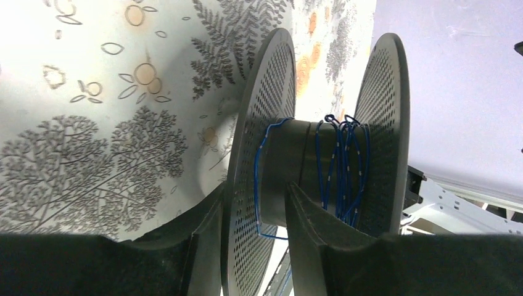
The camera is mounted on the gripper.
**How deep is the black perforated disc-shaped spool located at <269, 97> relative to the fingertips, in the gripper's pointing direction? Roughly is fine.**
2 inches

